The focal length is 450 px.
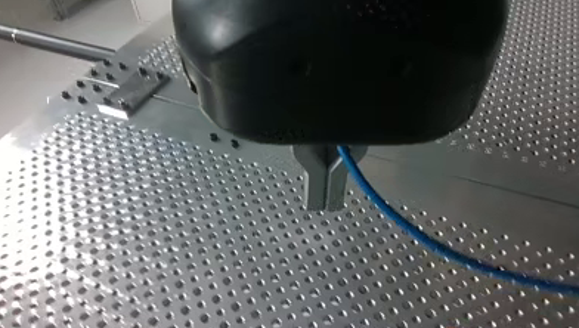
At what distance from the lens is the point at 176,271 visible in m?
0.430

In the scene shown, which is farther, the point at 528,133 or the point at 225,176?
the point at 528,133

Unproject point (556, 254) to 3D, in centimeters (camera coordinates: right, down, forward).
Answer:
(25.5, 8.7, 42.7)

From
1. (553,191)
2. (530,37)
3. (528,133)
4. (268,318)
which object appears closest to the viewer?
(268,318)

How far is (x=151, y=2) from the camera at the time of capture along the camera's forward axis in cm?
209.9

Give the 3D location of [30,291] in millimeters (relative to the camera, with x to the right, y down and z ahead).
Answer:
(-241, 119, 416)

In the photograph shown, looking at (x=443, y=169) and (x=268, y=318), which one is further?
(x=443, y=169)

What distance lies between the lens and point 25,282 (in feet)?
1.390

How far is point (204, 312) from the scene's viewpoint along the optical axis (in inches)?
15.60

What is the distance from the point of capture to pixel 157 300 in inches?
15.97

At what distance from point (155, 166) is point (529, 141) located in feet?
1.472

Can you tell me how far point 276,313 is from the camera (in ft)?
1.290

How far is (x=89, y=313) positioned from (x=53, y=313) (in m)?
0.032

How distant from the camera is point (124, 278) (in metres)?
0.424

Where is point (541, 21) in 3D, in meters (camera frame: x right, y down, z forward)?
(0.416, -0.235, 0.749)

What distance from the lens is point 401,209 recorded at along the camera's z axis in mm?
476

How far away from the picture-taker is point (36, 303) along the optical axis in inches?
16.05

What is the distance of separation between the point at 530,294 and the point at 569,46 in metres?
0.468

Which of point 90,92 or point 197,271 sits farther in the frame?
point 90,92

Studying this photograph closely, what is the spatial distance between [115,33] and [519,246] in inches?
84.76

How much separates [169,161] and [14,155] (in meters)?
0.194

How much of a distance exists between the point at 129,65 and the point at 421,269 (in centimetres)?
52.2

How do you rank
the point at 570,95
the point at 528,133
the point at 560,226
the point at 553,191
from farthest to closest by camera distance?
the point at 570,95
the point at 528,133
the point at 553,191
the point at 560,226
